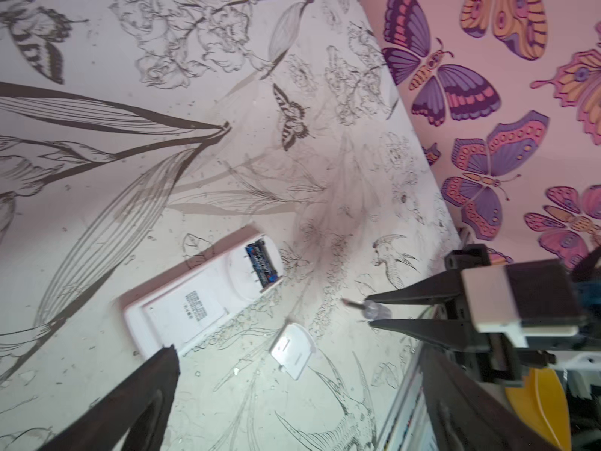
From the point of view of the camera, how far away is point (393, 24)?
1.891ft

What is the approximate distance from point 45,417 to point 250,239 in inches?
7.30

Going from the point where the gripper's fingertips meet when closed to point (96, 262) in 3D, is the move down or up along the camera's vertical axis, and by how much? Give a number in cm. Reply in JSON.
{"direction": "up", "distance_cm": 2.2}

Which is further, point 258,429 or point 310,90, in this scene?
point 310,90

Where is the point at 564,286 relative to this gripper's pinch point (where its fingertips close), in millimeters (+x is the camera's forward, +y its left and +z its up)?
(33, -133, 21)

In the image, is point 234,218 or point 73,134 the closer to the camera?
point 73,134

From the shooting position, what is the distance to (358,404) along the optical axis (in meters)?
0.339

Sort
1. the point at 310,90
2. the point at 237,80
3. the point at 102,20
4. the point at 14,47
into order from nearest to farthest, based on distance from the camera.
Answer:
the point at 14,47
the point at 102,20
the point at 237,80
the point at 310,90

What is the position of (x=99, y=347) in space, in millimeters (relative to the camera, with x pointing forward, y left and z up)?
(191, 151, -86)

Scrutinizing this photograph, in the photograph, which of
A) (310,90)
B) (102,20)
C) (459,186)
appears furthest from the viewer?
(459,186)

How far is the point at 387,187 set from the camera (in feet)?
1.569

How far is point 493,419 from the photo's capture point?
6.3cm

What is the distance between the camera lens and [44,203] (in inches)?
7.26

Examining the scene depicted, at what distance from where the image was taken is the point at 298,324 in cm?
29.5

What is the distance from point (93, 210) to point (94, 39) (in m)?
0.147

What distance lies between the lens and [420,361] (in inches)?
17.37

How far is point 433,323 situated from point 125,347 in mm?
249

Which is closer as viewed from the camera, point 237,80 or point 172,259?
point 172,259

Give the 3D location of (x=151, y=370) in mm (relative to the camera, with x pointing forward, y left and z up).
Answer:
(82, 48, -43)

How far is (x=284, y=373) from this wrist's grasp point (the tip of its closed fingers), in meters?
0.213

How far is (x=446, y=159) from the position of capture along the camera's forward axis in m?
0.638

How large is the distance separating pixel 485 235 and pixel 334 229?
525mm

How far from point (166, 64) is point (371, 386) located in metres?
0.449

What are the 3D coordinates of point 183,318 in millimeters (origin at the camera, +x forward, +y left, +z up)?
(215, 99, -73)

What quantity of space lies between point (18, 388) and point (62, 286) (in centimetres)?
6.1

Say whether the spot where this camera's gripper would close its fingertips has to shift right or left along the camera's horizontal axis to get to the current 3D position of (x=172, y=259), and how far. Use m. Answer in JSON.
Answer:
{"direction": "left", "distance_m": 0.116}

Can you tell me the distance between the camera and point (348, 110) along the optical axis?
44.4 cm
